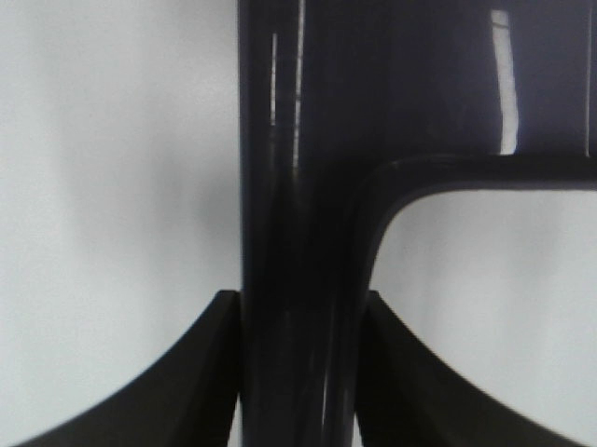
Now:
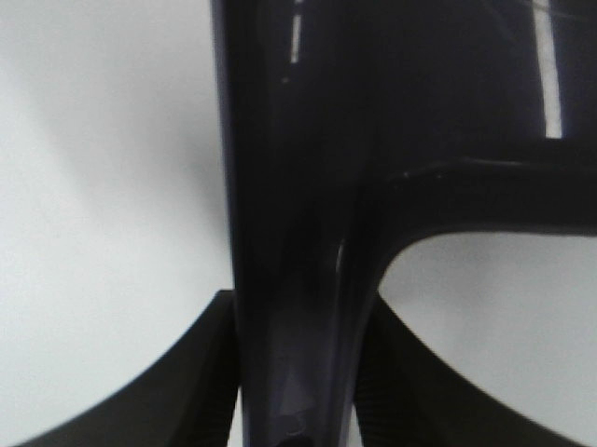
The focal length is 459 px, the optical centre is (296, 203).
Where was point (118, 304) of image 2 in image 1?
[90, 225]
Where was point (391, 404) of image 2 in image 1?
on the gripper
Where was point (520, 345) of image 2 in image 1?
[453, 292]
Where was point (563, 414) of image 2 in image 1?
[478, 372]
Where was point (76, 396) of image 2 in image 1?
out of view
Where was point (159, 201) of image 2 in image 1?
[178, 111]
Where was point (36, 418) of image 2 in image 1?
out of view
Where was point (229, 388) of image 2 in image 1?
on the gripper
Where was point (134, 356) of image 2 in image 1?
[83, 294]
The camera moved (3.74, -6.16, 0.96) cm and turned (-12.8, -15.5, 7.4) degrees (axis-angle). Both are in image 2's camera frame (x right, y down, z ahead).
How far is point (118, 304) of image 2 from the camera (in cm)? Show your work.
Same point in image 1: (90, 225)
Lens distortion: small
Corrected for the turn = (90, 225) rotated by (12.8, 15.5, -7.4) degrees = (223, 141)
Parallax in y = 141 − 304 = -163 px
Pixels from centre = 141 − 203 = -62 px
Depth = (focal length × move down − pixels from centre × move ahead) / parallax = (459 × (-6.16) − (-62) × 0.96) / (-163) = (-2827.44 − (-59.52)) / (-163) = -2767.92 / (-163) = 17.0 cm
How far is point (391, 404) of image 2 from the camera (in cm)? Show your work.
Same point in image 1: it moves with the camera, so can't triangulate
Depth ≈ 8.2 cm
